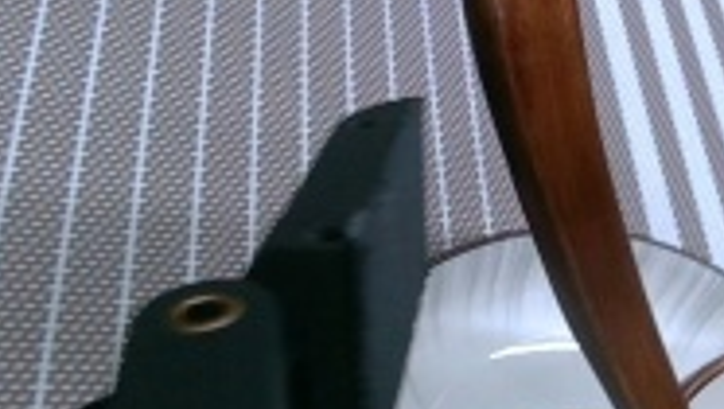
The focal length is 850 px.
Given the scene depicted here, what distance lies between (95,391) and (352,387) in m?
0.121

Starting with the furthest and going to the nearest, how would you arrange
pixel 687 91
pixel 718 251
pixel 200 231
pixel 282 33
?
pixel 687 91 > pixel 718 251 > pixel 282 33 > pixel 200 231

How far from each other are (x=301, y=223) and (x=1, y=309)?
0.128 metres

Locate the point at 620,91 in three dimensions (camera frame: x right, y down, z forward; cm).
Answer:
(8.9, -3.8, 27.9)

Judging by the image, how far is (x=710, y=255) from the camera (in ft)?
0.846

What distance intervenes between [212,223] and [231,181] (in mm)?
12

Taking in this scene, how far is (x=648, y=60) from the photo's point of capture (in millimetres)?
292

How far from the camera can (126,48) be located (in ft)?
0.725

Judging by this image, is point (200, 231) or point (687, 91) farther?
point (687, 91)

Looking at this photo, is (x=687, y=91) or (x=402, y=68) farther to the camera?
(x=687, y=91)

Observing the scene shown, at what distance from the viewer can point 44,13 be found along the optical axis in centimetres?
21.8

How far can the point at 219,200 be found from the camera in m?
0.211

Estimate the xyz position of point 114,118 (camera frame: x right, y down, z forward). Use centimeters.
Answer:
(-5.6, -2.1, 21.2)

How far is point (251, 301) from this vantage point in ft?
0.227

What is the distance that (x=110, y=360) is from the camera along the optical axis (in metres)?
0.187

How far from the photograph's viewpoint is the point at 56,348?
0.606 feet

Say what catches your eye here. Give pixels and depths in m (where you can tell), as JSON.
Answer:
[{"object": "spoon handle", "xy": [550, 87]}, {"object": "plate", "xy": [500, 360], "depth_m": 0.212}]

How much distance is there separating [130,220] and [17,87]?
0.040 meters
